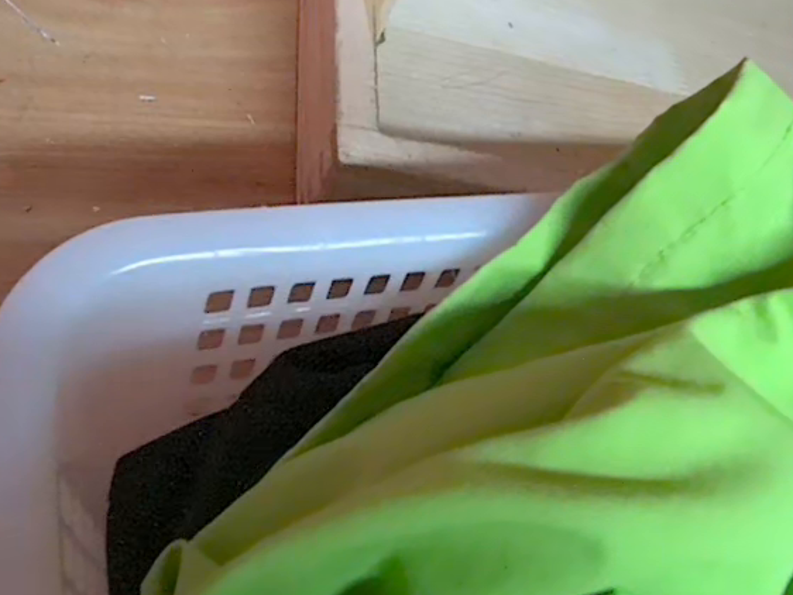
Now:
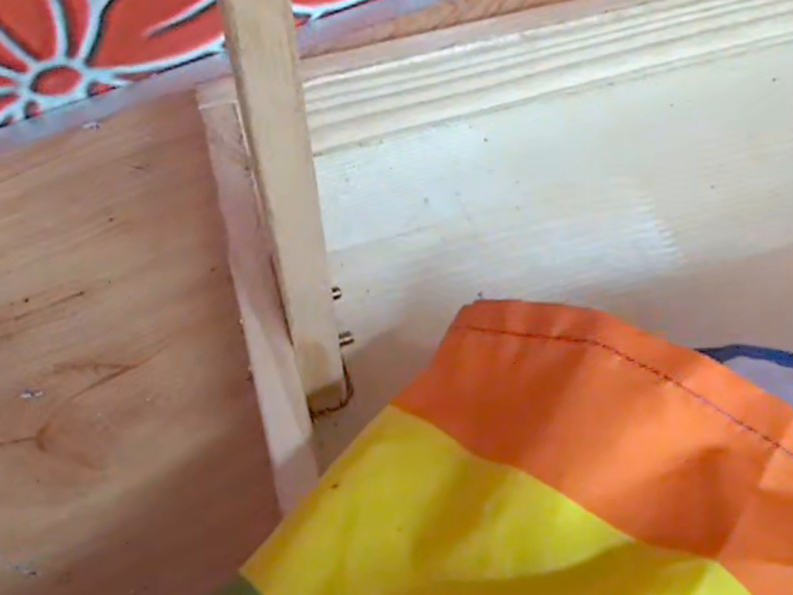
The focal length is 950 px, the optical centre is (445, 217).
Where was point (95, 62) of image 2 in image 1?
out of view
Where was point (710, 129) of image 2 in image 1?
[730, 2]
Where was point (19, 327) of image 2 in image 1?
out of view
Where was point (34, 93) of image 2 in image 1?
out of view
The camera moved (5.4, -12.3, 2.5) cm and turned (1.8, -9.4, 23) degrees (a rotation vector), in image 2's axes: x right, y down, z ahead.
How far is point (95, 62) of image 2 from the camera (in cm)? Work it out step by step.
In image 1: out of view, so can't triangulate
Depth by eye ≈ 50.1 cm
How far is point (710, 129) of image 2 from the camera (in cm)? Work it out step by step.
In image 1: (730, 2)
Lens distortion: small, but non-square pixels can throw off triangulation
Depth by eye ≈ 47.5 cm
